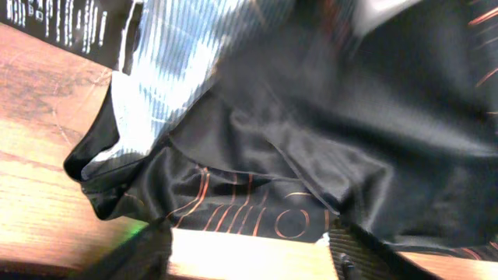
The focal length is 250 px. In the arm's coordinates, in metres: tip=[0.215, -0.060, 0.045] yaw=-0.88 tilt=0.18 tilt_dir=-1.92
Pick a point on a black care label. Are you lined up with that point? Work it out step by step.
Black care label: pixel (85, 26)
Going straight down, the gripper lands at: (240, 142)
Error right in the picture ≈ -0.063 m
Error up in the picture ≈ 0.061 m
Picture right, in the arm's axes = (cos(yaw), sin(yaw)) = (cos(-0.88), sin(-0.88)) = (0.637, -0.771)
Picture up, in the arm's axes = (-sin(yaw), cos(yaw)) = (0.771, 0.637)
Move = error right × picture right + error up × picture up = -0.063 × (0.637, -0.771) + 0.061 × (0.771, 0.637) = (0.007, 0.087) m
Goal = tip + move = (0.215, -0.060) + (0.007, 0.087) = (0.222, 0.027) m
Length of the move = √(0.007² + 0.087²) = 0.087 m
Lined up (within 0.02 m)? 0.087 ≥ 0.02, so no
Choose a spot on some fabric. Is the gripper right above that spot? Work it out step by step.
Fabric: pixel (319, 136)
Going straight down, the gripper lands at: (240, 142)
Error right in the picture ≈ 0.045 m
Error up in the picture ≈ 0.002 m
Picture right, in the arm's axes = (cos(yaw), sin(yaw)) = (cos(-0.88), sin(-0.88)) = (0.637, -0.771)
Picture up, in the arm's axes = (-sin(yaw), cos(yaw)) = (0.771, 0.637)
Move = error right × picture right + error up × picture up = 0.045 × (0.637, -0.771) + 0.002 × (0.771, 0.637) = (0.030, -0.033) m
Goal = tip + move = (0.215, -0.060) + (0.030, -0.033) = (0.245, -0.093) m
Length of the move = √(0.030² + (-0.033)²) = 0.045 m
Lined up (within 0.02 m)? 0.045 ≥ 0.02, so no
